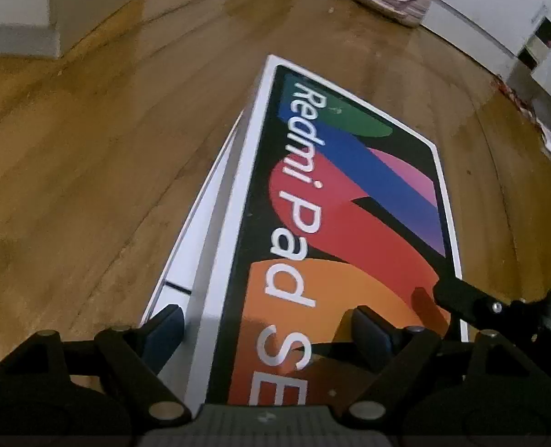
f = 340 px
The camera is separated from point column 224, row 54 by 408 mm.
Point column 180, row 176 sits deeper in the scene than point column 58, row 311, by 91 mm.
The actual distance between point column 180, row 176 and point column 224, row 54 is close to 233 mm.
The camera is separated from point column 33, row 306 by 171 mm.
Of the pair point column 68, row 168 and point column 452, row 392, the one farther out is point column 68, row 168.
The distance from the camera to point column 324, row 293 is 157 mm.
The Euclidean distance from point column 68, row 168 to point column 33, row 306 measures 118 mm.
